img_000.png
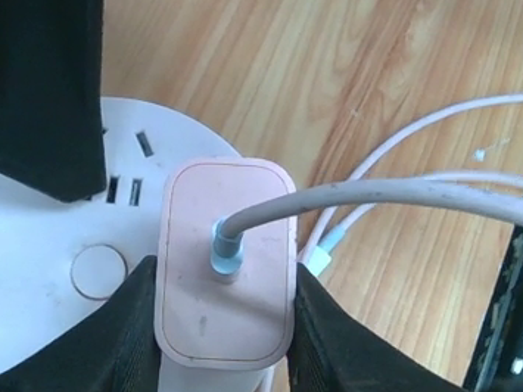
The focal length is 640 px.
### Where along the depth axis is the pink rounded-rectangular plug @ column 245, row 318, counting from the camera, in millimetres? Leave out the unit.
122

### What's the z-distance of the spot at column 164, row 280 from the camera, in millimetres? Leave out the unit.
122

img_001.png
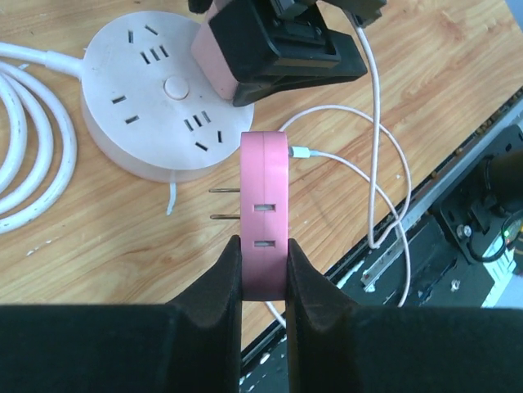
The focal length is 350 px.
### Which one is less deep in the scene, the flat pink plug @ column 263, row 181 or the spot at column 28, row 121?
flat pink plug @ column 263, row 181

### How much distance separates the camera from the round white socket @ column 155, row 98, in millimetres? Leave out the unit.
201

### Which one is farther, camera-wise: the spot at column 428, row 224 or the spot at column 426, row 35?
spot at column 426, row 35

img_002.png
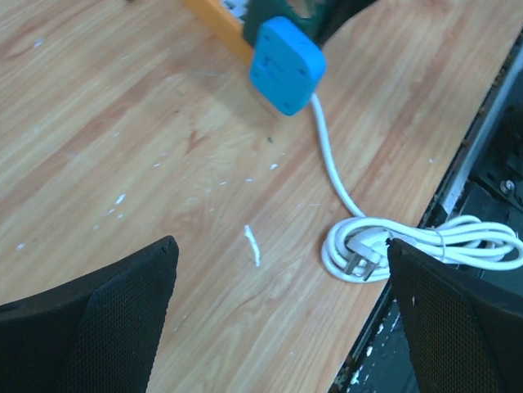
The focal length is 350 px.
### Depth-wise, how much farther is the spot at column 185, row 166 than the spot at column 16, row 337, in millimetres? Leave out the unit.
229

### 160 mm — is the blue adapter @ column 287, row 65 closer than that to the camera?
No.

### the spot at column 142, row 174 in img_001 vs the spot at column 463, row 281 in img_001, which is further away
spot at column 463, row 281 in img_001

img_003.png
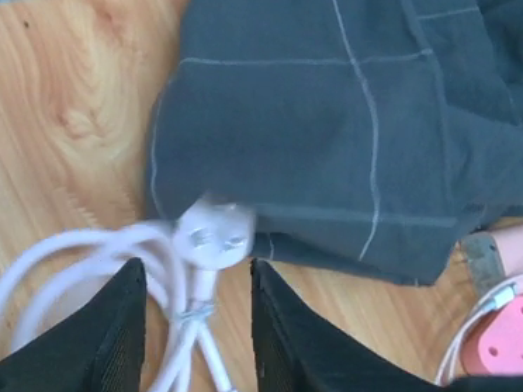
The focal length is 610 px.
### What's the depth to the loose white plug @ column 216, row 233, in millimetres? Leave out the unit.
266

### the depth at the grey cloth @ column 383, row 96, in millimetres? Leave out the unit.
287

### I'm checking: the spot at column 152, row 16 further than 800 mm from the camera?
No.

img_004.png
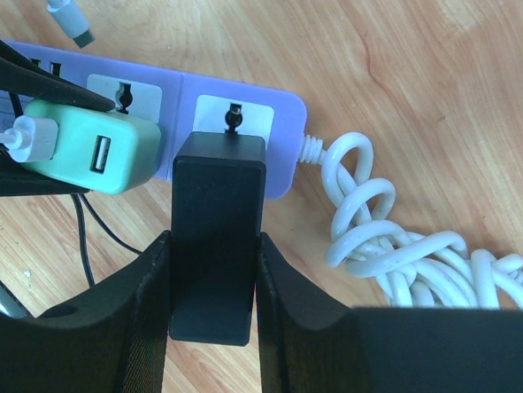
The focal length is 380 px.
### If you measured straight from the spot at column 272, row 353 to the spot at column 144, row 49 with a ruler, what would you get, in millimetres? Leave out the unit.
158

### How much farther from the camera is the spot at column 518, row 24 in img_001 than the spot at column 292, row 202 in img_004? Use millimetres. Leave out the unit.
323

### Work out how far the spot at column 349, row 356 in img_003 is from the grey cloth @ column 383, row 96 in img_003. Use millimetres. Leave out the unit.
212

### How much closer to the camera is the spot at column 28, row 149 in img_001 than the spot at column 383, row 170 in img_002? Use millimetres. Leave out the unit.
137

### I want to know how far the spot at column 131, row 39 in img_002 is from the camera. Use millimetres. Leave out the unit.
319

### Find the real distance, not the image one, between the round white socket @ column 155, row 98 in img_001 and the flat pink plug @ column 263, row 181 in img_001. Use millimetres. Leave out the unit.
112

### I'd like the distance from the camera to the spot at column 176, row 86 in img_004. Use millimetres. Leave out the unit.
160

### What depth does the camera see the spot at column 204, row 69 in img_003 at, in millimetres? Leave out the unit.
290

